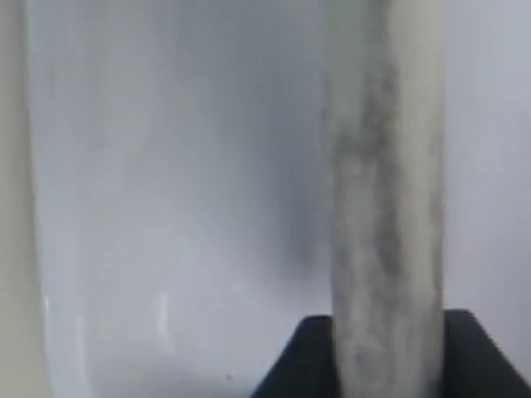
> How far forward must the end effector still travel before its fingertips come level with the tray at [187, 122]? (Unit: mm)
approximately 16 mm
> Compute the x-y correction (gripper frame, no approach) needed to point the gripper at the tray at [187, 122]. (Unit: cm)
3.0 cm left, 3.6 cm up
